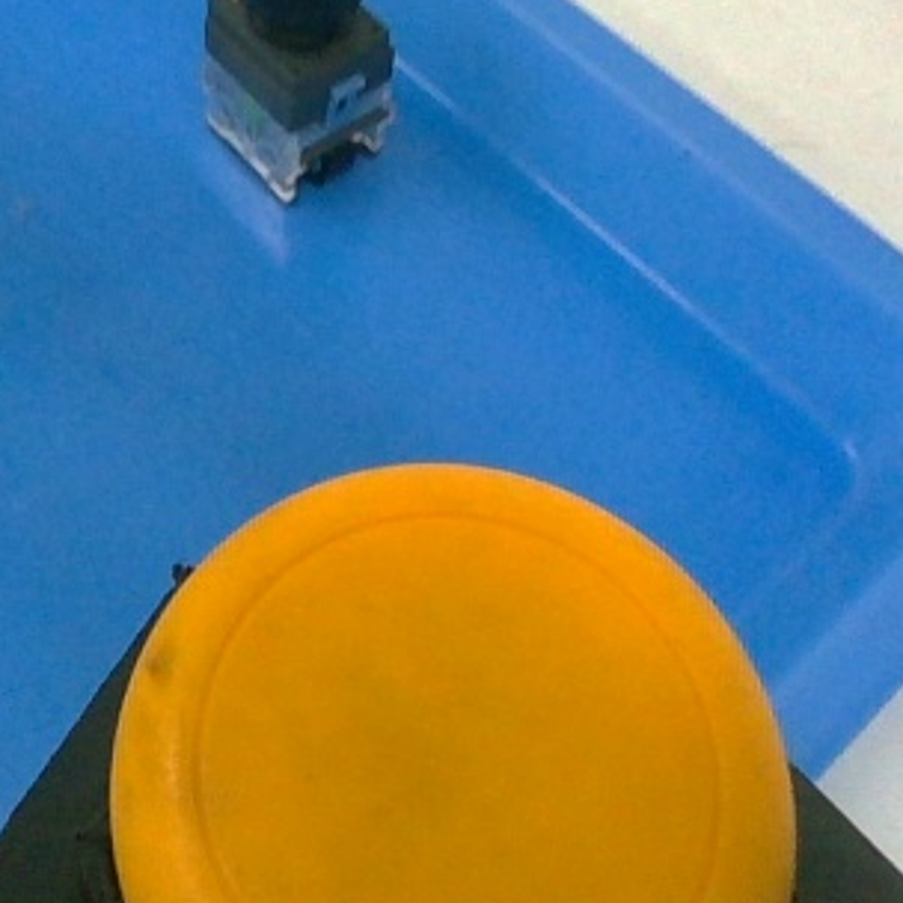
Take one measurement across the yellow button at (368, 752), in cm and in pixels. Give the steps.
Actual size ≈ 3.9 cm
Edges: (117, 752), (782, 752)
Apparent size = 782 − 117 = 665 px
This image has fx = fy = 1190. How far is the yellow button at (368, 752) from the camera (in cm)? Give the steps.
Distance = focal length × actual size / apparent size = 1190 × 3.9 / 665 = 7.0 cm
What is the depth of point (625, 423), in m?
0.242
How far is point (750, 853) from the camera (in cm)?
6.4
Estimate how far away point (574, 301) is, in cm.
25.8
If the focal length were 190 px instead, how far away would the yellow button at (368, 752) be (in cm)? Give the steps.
Distance = focal length × actual size / apparent size = 190 × 3.9 / 665 = 1.1 cm
